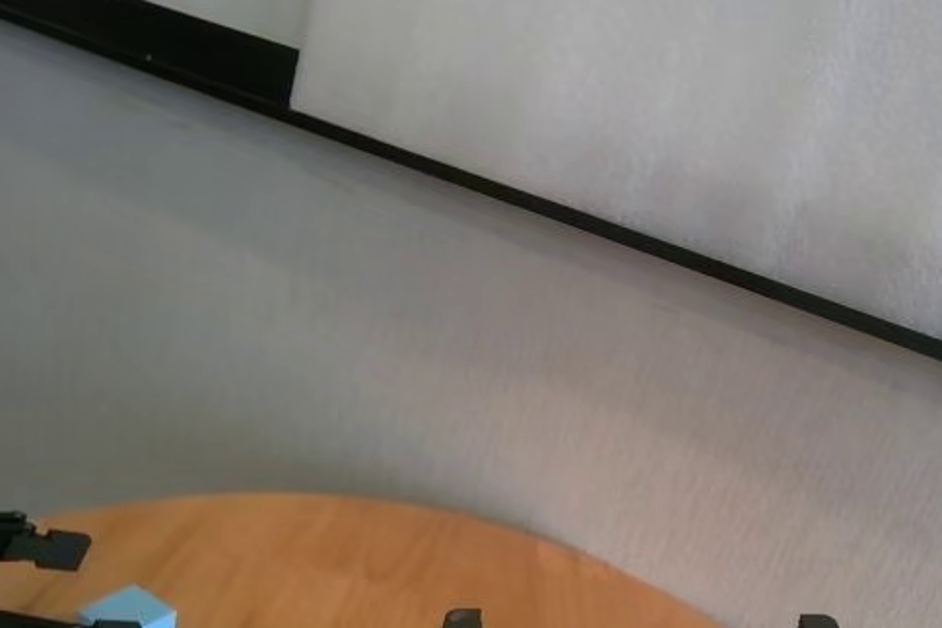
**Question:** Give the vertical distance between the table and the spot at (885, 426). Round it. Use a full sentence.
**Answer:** Relative to the table, the height of the spot at (885, 426) is 18 centimetres.

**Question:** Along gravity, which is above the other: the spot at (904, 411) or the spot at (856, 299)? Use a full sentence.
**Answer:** Of the spot at (904, 411) and the spot at (856, 299), the spot at (856, 299) is higher.

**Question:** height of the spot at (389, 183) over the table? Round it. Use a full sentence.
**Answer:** Measured up from the table, the spot at (389, 183) is at 22 centimetres.

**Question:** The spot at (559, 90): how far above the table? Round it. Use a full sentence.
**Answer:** Relative to the table, the height of the spot at (559, 90) is 32 centimetres.

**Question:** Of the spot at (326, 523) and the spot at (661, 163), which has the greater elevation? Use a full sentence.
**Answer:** The one that's higher is the spot at (661, 163).

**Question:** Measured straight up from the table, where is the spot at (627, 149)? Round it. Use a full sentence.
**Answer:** The spot at (627, 149) is 30 centimetres above the table.

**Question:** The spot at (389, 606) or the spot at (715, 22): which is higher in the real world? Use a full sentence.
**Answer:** Of the spot at (389, 606) and the spot at (715, 22), the spot at (715, 22) is higher.

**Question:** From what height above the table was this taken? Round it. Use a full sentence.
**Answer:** The camera is 30 centimetres above the table.

